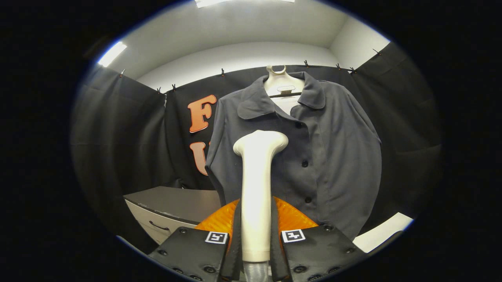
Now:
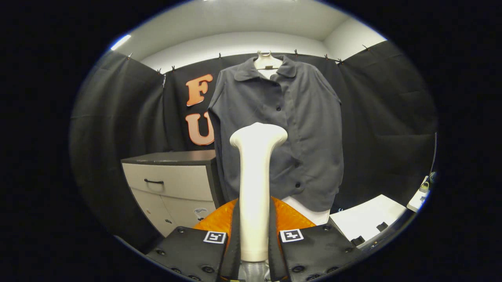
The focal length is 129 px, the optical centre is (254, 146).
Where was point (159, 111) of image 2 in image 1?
[161, 136]
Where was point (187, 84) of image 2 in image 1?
[189, 106]
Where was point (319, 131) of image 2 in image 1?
[355, 187]
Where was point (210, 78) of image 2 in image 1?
[213, 100]
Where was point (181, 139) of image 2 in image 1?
[188, 168]
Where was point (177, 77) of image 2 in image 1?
[179, 98]
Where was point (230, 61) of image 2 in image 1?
[235, 78]
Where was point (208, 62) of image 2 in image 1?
[210, 79]
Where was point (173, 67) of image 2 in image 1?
[174, 86]
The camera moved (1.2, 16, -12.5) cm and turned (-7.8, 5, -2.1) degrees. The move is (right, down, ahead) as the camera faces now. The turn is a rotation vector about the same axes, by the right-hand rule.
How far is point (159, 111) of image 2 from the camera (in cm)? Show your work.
Same point in image 1: (161, 136)
Lens distortion: too large to triangulate
Depth by eye ≈ 112.7 cm
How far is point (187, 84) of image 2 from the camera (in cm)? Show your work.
Same point in image 1: (189, 106)
Lens distortion: too large to triangulate
Depth by eye ≈ 115.7 cm
